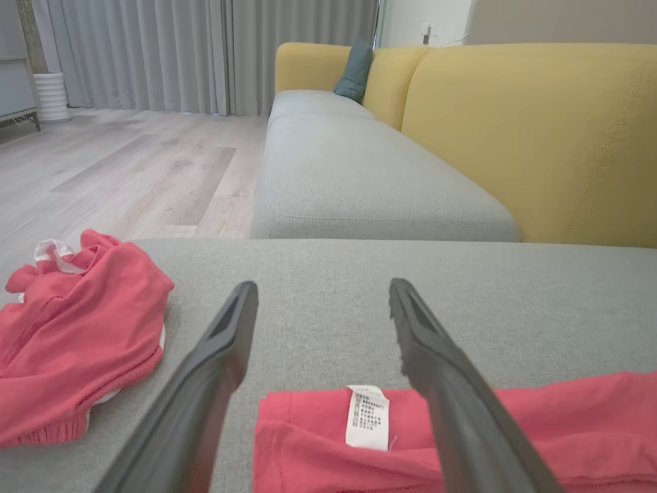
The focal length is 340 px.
Of the point at [341, 209] and the point at [133, 50], is the latter farther from the camera? Reply YES or NO.
YES
Give me the direct distance from the yellow backrest at [568, 137] to the point at [133, 50]. I need it in centimeters.
385.2 centimeters
Give me the range from the camera to the point at [242, 165]. I need it in centimeters.
201.8 centimeters
Say the depth of the yellow backrest at [568, 137]. I need it in centimeters.
65.6 centimeters
The point at [50, 272] closer than the point at [56, 197]? Reply YES or NO.
YES
